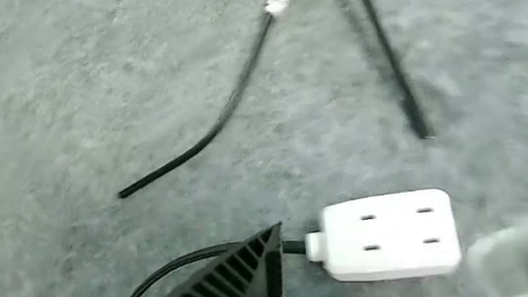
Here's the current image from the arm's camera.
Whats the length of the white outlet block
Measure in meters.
0.058
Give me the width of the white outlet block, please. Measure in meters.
0.032
